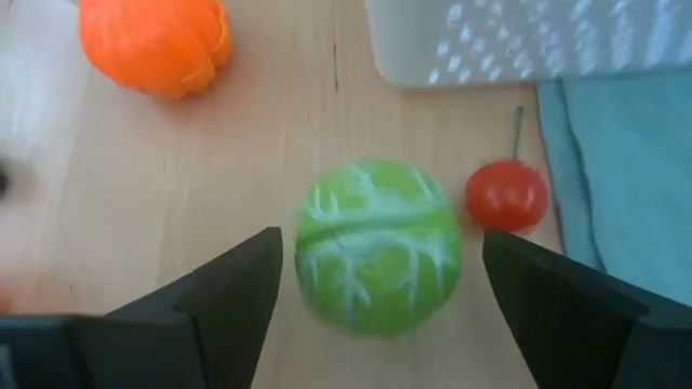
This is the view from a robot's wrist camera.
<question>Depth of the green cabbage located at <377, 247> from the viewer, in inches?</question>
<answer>about 3.5 inches</answer>
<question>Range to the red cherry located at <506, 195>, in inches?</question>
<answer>about 4.4 inches</answer>
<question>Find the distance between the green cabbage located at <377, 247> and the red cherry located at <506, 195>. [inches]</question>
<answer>about 2.0 inches</answer>
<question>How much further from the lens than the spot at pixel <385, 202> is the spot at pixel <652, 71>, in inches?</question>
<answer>about 1.6 inches</answer>
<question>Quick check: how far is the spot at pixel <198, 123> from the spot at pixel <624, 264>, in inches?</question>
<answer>about 6.6 inches</answer>
